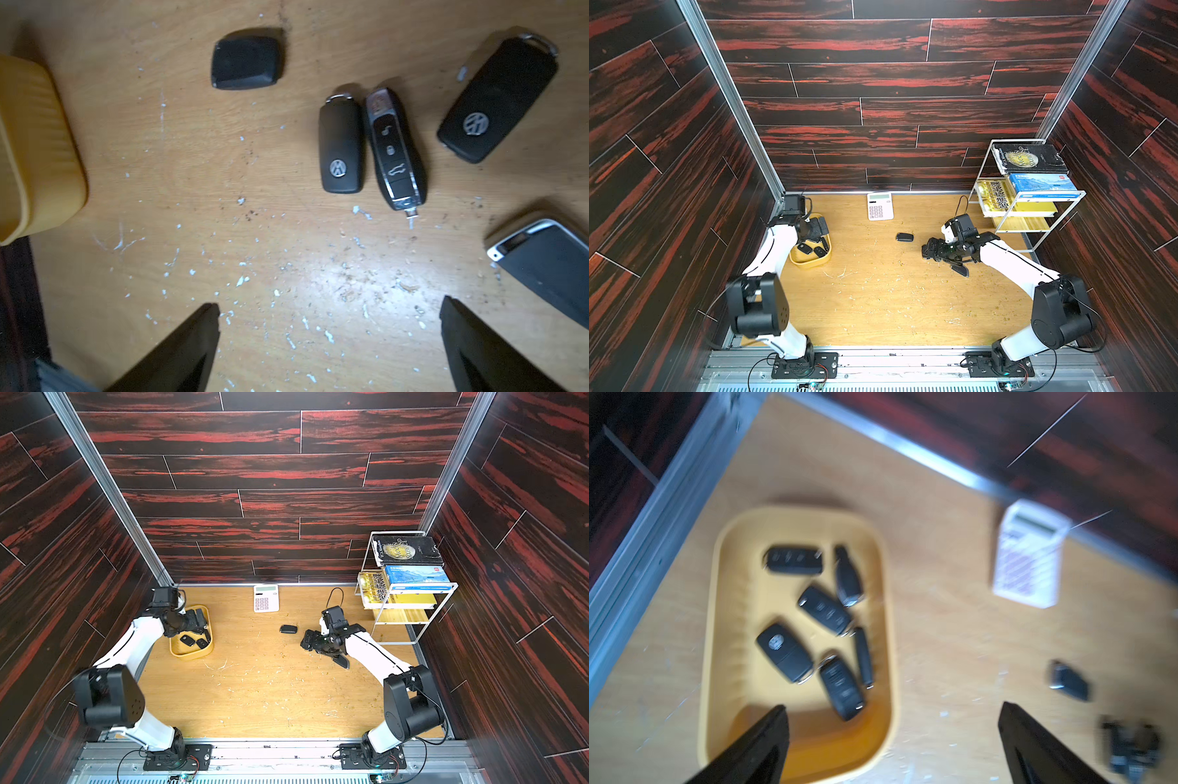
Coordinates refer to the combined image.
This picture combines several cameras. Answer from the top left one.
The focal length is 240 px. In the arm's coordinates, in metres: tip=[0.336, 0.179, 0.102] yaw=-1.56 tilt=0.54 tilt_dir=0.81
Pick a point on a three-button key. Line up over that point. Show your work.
Three-button key: at (395, 150)
Going straight down, the gripper lands at: (375, 237)
Gap right in the image ~ 0.016 m
Gap up in the image ~ 0.063 m
Image right, in the arm's axes = (cos(yaw), sin(yaw)) = (cos(-1.56), sin(-1.56)) = (0.011, -1.000)
Image up, in the arm's axes = (-sin(yaw), cos(yaw)) = (1.000, 0.011)
Move = gap right * image right + gap up * image up = 0.016 * (0.011, -1.000) + 0.063 * (1.000, 0.011) = (0.063, -0.015) m
New position = tip + move = (0.336, 0.179) + (0.063, -0.015) = (0.399, 0.164) m
Distance to move = sqrt(0.063**2 + (-0.015)**2) = 0.065 m
Lined up before the move (within 0.02 m)? 0.065 >= 0.02, so no
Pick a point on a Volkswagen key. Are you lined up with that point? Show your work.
Volkswagen key: at (340, 146)
Going straight down, the gripper lands at: (375, 237)
Gap right in the image ~ -0.022 m
Gap up in the image ~ 0.065 m
Image right, in the arm's axes = (cos(yaw), sin(yaw)) = (cos(-1.56), sin(-1.56)) = (0.011, -1.000)
Image up, in the arm's axes = (-sin(yaw), cos(yaw)) = (1.000, 0.011)
Move = gap right * image right + gap up * image up = -0.022 * (0.011, -1.000) + 0.065 * (1.000, 0.011) = (0.065, 0.023) m
New position = tip + move = (0.336, 0.179) + (0.065, 0.023) = (0.401, 0.202) m
Distance to move = sqrt(0.065**2 + 0.023**2) = 0.069 m
Lined up (within 0.02 m)? 0.069 >= 0.02, so no
